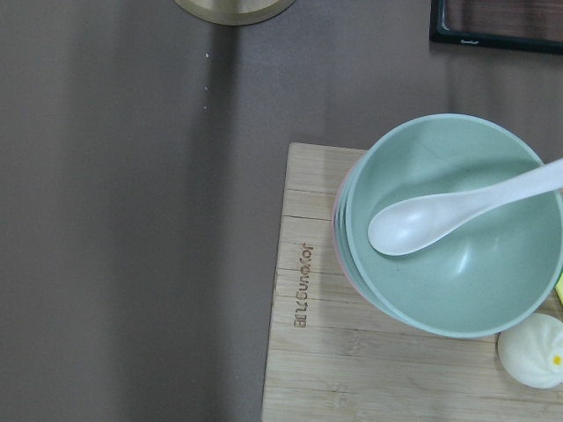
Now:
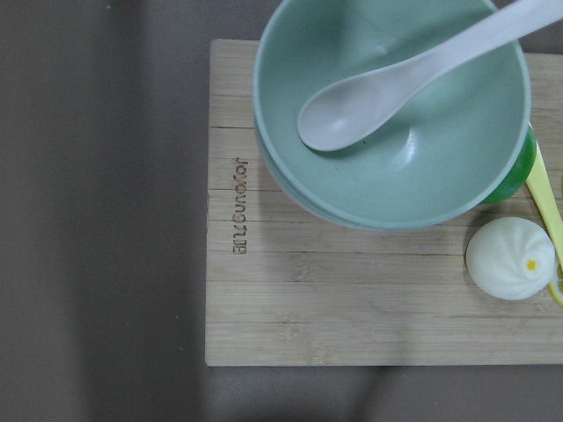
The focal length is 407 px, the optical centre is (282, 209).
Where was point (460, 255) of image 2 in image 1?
[492, 342]
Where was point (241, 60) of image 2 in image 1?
[314, 161]
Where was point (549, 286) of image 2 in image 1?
out of view
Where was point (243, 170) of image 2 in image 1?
[308, 254]
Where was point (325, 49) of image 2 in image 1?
[395, 172]
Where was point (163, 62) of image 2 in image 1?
[247, 157]
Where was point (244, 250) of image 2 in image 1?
[303, 324]
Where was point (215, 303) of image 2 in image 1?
[274, 369]
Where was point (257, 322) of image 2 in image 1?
[310, 389]
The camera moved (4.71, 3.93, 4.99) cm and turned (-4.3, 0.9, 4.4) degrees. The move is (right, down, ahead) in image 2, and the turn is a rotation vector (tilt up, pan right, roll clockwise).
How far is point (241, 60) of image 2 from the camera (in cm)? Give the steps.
Same point in image 1: (314, 161)
Lens distortion: small
With the camera's turn undone = (314, 161) rotated by (4.3, -0.9, -4.4) degrees = (303, 128)
Parallax in y = 128 - 60 = 68 px
Pixels from centre = 128 - 209 = -81 px
Depth = (focal length × move down - pixels from centre × move ahead) / parallax = (407 × 3.93 - (-81) × 4.99) / 68 = (1599.51 - (-404.19)) / 68 = 2003.7 / 68 = 29.5 cm
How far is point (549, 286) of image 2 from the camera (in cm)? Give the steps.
Same point in image 1: out of view, so can't triangulate
Depth by eye ≈ 31.3 cm
